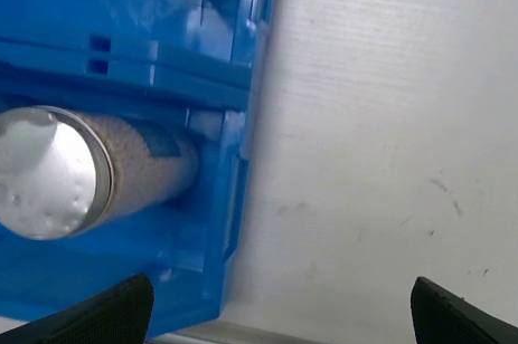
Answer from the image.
Relative to my fingers, the cylinder at <58, 173> is on my left.
Ignoring sideways offset, the cylinder at <58, 173> is ahead of the fingertips along the gripper's axis by 0.057 m.
